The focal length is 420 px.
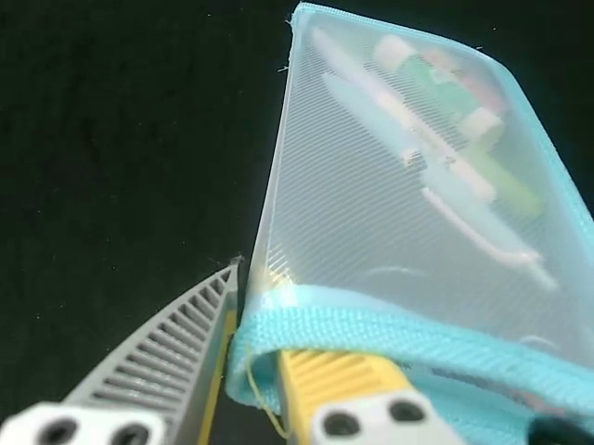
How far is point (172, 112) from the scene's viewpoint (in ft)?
0.817

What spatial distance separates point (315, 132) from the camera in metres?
0.199

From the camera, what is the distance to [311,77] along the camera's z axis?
0.746 feet

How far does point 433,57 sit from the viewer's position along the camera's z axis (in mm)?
246

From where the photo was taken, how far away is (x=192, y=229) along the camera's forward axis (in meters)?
0.245

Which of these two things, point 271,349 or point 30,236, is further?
point 30,236

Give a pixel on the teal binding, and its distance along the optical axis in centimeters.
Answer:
(371, 324), 10.0 centimeters

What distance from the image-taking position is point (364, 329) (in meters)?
0.099

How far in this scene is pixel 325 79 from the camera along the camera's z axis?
227mm

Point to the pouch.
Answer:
(390,213)

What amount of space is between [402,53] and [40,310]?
0.834ft

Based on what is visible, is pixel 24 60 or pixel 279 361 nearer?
pixel 279 361

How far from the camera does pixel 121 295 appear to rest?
0.243m

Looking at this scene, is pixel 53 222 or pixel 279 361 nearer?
pixel 279 361

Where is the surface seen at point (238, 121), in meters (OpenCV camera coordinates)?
(-0.028, -0.056, 0.249)

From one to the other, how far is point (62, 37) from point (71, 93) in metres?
0.035

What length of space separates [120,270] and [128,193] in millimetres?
45

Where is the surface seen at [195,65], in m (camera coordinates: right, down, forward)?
(-0.054, -0.090, 0.250)

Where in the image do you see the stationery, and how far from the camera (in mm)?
(445, 120), 229 mm

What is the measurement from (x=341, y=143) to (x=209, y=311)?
0.115 m
